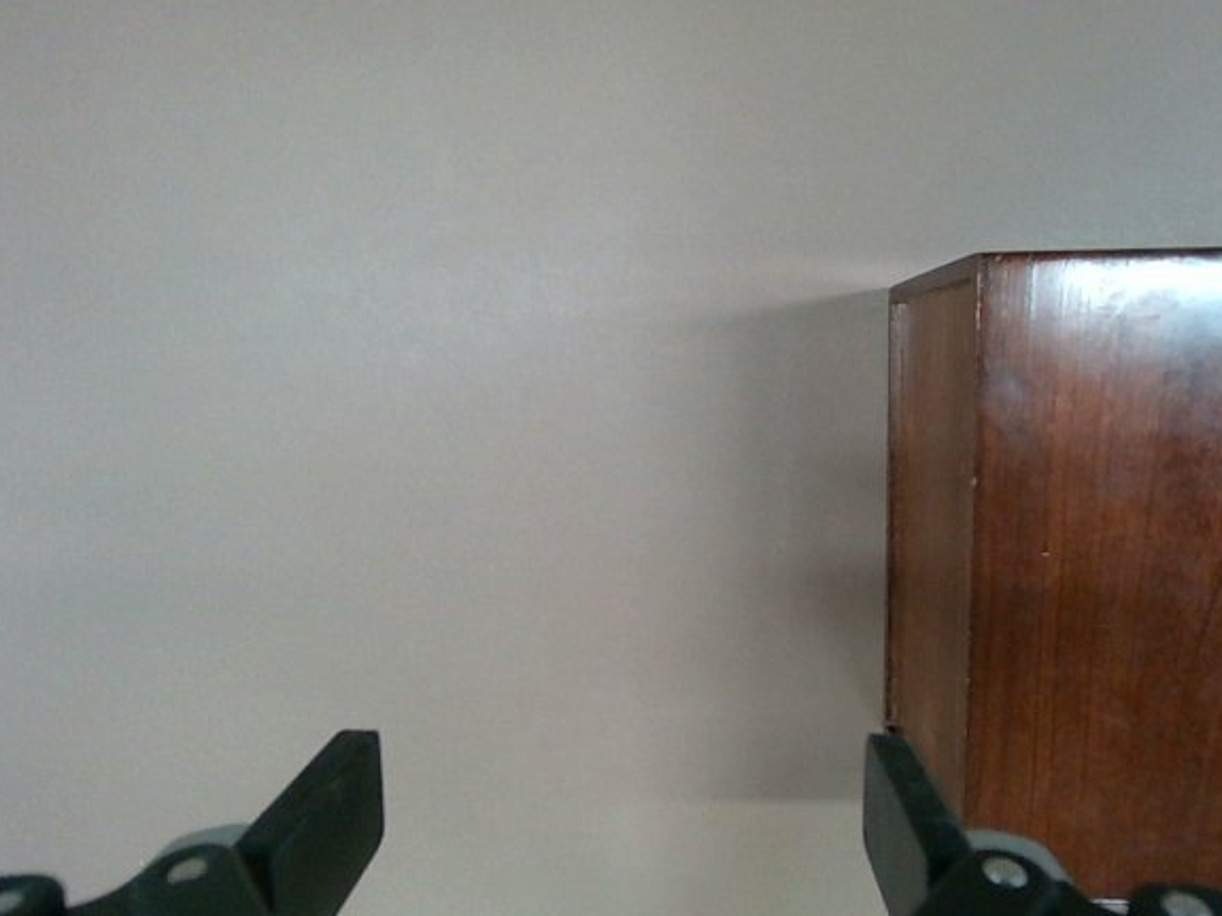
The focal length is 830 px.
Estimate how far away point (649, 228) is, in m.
0.613
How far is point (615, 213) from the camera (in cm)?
61.3
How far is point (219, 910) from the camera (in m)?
0.098
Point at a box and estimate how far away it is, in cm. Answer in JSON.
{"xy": [1135, 564], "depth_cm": 41.5}
